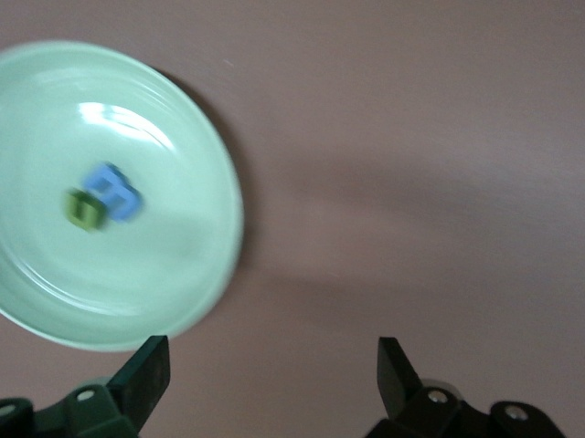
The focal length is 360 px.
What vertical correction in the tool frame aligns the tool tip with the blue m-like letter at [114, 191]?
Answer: Nudge it 7.7 cm up.
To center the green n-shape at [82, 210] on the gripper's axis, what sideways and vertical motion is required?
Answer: Shift 13.6 cm left and 6.4 cm up.
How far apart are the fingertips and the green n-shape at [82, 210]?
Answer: Around 17.2 cm to the green n-shape at [82, 210].
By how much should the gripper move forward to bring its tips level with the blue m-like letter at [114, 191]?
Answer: Roughly 8.3 cm.
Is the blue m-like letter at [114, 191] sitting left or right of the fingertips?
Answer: Left, that's it.
